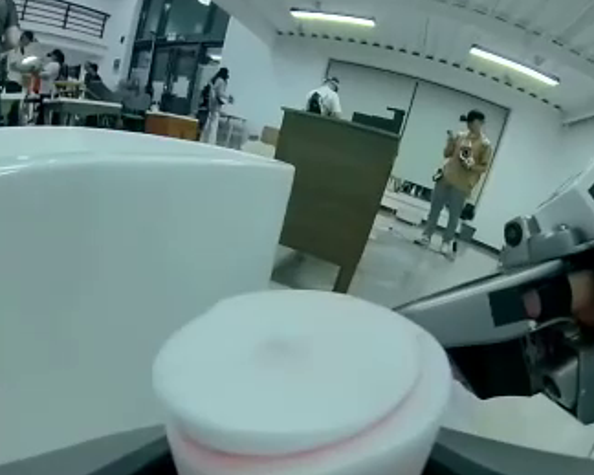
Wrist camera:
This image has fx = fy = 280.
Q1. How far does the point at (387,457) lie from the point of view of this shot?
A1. Somewhere near 5.3cm.

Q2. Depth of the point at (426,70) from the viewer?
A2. Depth: 455.6cm.

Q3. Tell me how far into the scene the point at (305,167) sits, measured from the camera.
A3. Maybe 115.7cm.

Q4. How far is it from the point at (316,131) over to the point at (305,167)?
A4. I'd say 15.4cm.

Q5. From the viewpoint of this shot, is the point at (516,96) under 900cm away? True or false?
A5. True.

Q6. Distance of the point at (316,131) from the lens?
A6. Somewhere near 110.8cm.

